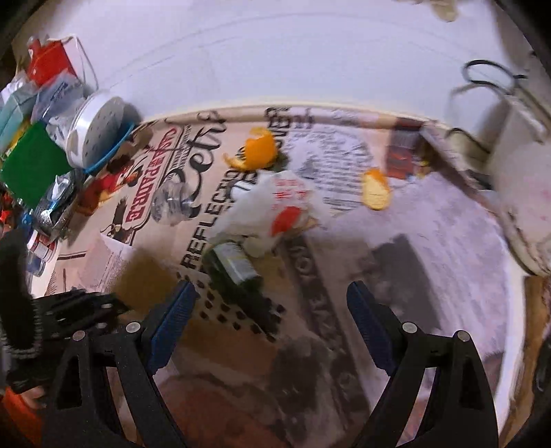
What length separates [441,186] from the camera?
0.757ft

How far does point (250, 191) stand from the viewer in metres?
0.208

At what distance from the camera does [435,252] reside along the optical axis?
188 millimetres

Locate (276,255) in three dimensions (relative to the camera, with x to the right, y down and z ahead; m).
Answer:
(0.007, 0.029, 0.222)

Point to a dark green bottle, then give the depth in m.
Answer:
(238, 272), 0.177 m

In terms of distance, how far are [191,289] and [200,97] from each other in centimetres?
39.1

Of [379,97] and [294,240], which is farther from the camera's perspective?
[379,97]

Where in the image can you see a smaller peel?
(377, 190)

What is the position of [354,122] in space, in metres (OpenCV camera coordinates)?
(0.141, -0.175, 0.303)

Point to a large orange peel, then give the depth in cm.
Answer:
(257, 153), 25.7 cm

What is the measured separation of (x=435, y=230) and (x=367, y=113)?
0.690 feet

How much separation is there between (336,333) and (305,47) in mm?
373

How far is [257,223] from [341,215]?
0.336 ft

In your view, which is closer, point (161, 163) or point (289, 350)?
point (289, 350)

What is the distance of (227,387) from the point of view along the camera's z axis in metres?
0.156

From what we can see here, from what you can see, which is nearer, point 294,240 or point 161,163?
point 294,240

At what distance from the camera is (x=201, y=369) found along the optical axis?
16.8cm

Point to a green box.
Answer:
(31, 165)

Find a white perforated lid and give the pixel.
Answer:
(96, 133)

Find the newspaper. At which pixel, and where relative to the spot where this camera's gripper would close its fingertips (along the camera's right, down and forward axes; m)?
(396,262), offset (0.133, 0.000, 0.064)

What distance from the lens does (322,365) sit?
0.513ft

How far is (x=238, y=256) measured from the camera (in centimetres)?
19.0

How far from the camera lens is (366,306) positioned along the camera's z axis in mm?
88
